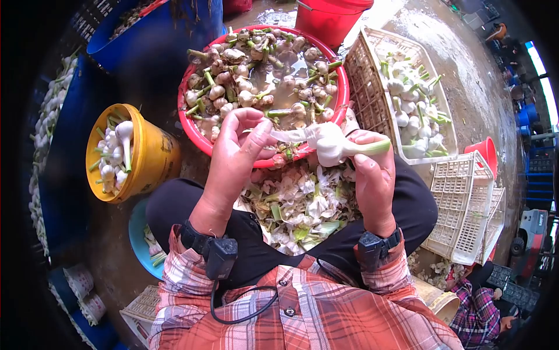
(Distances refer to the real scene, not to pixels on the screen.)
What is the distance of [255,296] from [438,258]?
48.36 inches

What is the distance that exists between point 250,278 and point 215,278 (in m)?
0.15

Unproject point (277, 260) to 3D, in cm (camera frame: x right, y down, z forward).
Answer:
(-3.9, 19.1, 38.0)

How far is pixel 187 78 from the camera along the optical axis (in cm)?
50.2

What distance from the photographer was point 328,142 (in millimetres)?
227

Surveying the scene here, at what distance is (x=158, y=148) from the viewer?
1.493ft

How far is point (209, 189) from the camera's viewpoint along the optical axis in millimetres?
208

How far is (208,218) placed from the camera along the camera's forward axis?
0.21 m

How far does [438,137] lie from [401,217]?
50.6 cm

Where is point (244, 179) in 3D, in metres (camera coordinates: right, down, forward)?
(-0.061, 0.003, 0.212)

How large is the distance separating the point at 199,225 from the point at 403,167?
46.1 cm

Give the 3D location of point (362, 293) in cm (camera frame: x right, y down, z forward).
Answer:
(9.2, 15.7, 19.2)

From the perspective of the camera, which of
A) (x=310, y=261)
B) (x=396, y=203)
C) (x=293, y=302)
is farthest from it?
(x=310, y=261)

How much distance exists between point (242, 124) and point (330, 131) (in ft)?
0.44

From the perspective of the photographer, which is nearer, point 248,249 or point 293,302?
point 293,302

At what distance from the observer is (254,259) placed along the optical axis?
349 mm

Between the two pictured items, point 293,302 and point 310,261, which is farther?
point 310,261

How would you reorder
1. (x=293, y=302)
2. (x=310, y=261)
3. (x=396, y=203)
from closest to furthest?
(x=293, y=302)
(x=396, y=203)
(x=310, y=261)

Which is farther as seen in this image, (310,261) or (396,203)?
(310,261)

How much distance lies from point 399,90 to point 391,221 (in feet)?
1.41

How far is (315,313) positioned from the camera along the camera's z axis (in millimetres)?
175

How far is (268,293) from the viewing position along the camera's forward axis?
0.24 m

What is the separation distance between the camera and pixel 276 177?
24.84 inches
